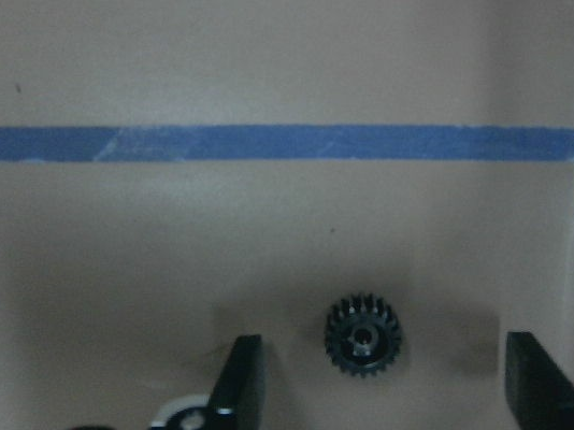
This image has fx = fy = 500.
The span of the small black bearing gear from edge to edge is 2.3 centimetres.
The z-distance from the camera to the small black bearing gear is 14.7 centimetres.
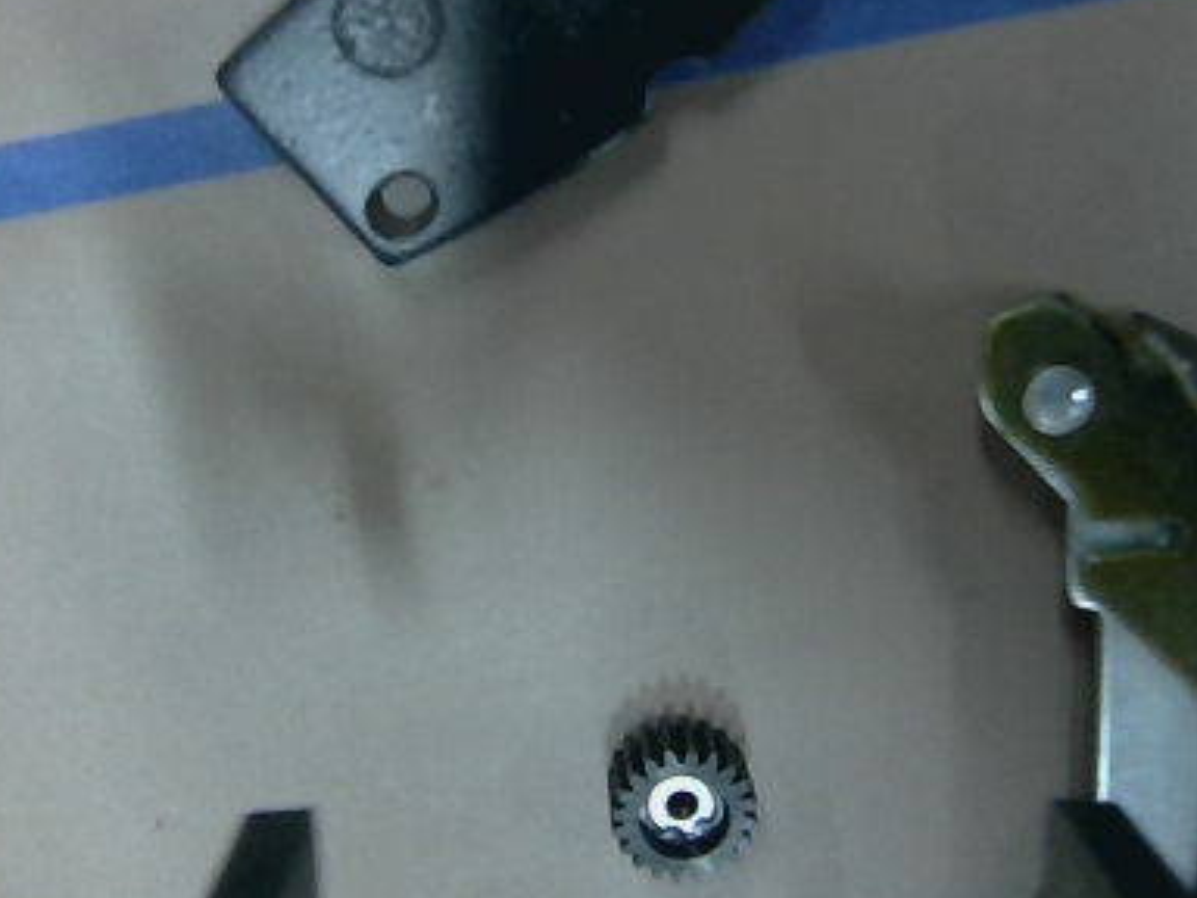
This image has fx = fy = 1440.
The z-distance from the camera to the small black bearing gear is 21.3 centimetres.
